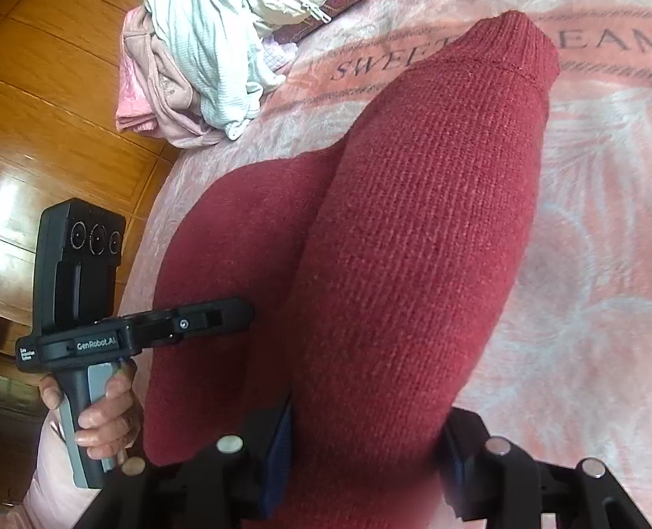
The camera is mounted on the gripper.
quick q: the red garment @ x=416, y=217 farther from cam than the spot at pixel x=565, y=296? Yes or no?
no

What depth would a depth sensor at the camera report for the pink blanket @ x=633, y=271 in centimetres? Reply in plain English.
The depth of the pink blanket @ x=633, y=271 is 11.6 cm.

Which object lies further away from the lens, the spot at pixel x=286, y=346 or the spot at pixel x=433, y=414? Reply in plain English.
When the spot at pixel x=286, y=346 and the spot at pixel x=433, y=414 are compared by camera distance, the farther is the spot at pixel x=286, y=346.

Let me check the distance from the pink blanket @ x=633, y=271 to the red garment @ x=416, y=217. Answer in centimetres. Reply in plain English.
The vector from the pink blanket @ x=633, y=271 to the red garment @ x=416, y=217 has a length of 13.0 cm.

